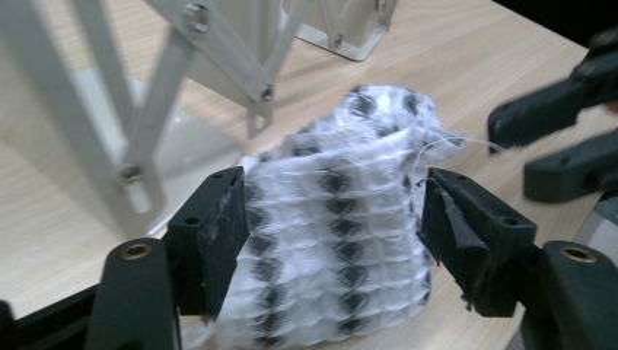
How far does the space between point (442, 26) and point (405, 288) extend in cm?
33.3

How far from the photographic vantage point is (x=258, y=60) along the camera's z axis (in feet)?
0.488

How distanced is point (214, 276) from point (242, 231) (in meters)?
0.024

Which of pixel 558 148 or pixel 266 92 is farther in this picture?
pixel 558 148

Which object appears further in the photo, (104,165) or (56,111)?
(104,165)

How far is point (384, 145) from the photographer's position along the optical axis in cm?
11.4

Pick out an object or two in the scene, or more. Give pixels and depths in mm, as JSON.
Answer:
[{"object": "cloth", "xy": [335, 219], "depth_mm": 121}]

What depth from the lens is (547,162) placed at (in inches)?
4.54

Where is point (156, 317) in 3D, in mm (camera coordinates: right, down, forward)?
(-24, 22, 49)

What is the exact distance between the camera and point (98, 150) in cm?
10.8

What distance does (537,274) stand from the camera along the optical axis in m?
0.062

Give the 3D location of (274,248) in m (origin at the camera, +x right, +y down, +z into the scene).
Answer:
(-0.013, 0.028, 0.119)

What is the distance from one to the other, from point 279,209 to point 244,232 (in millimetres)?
21

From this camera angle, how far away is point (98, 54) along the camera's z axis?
98 millimetres

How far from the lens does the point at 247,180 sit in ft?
0.365

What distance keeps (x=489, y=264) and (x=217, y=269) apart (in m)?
0.062

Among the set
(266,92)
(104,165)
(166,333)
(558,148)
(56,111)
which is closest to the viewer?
(166,333)

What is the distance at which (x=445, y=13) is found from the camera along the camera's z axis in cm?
38.0
